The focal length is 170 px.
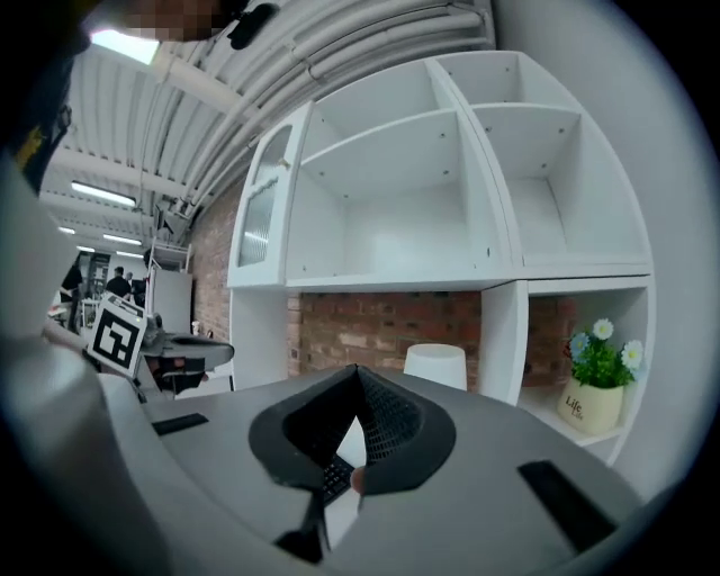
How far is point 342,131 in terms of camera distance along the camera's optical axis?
53.1cm

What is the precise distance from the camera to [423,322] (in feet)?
1.63

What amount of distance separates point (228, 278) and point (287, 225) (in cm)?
30.2

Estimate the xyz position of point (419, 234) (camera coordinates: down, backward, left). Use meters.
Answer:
(-0.146, -0.464, -0.171)

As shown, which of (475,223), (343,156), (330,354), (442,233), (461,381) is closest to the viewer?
(461,381)

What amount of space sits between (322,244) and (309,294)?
0.32m

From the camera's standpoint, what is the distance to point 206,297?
1.48m

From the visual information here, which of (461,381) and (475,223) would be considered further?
(475,223)

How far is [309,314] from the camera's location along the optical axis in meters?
0.71

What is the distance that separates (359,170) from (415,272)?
35.0 centimetres

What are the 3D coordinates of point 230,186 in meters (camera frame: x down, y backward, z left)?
(-1.144, -1.520, 1.494)

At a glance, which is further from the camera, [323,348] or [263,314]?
[323,348]

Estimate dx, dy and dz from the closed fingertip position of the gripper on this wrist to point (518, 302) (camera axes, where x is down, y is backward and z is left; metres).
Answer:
(-0.032, -0.060, -0.204)

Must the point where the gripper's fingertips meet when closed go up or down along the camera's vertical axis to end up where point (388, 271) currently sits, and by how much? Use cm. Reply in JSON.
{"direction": "up", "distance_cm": 9.3}

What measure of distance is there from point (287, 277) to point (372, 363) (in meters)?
0.41

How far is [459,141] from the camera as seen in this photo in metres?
0.26

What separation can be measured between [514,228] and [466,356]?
0.40 meters

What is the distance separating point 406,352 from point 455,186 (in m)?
0.53

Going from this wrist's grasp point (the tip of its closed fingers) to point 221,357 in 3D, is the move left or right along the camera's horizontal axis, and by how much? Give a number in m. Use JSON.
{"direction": "left", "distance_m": 0.190}

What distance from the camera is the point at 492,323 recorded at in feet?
0.88

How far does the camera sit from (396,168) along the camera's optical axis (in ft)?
1.29

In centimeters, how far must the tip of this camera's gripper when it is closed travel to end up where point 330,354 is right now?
59.7

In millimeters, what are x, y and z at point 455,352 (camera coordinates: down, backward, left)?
(127, -285, -180)

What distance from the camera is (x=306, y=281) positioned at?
0.32 meters

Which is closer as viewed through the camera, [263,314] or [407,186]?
[407,186]

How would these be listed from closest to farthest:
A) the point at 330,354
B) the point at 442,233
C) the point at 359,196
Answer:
the point at 442,233 < the point at 359,196 < the point at 330,354

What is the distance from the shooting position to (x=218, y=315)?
125.4 cm
